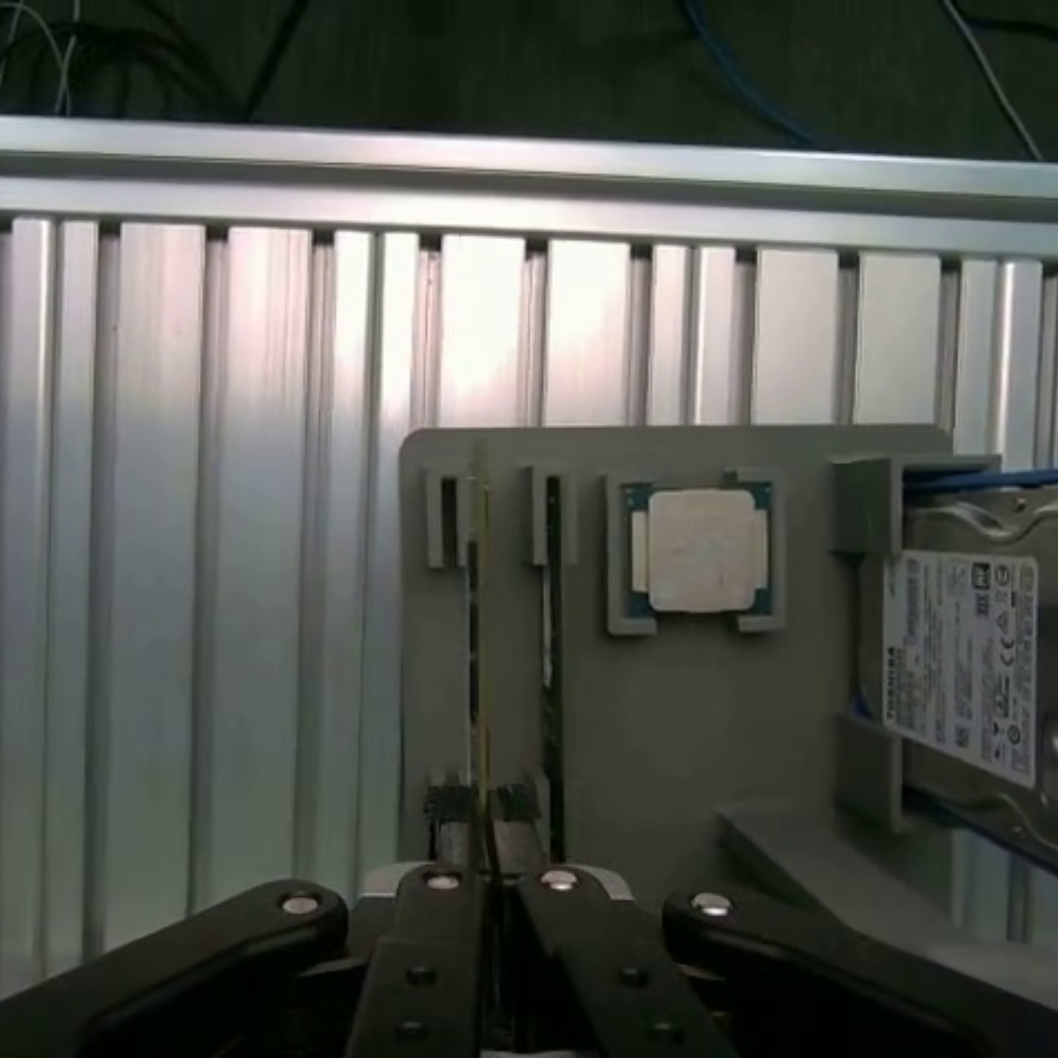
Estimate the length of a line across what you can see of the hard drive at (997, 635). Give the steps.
Physical size ≈ 10.7 cm
Opposite edges: (997, 473), (997, 843)
Size in pixels = 843 - 473 = 370 px
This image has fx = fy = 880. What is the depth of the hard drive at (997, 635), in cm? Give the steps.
Distance from the camera = focal length · physical size / size in pixels = 880 · 10.7 / 370 = 25.4 cm
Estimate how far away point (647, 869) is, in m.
0.324
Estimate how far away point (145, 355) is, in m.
0.326
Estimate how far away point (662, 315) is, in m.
0.330
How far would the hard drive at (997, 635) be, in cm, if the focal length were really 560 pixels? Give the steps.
Distance from the camera = focal length · physical size / size in pixels = 560 · 10.7 / 370 = 16.2 cm
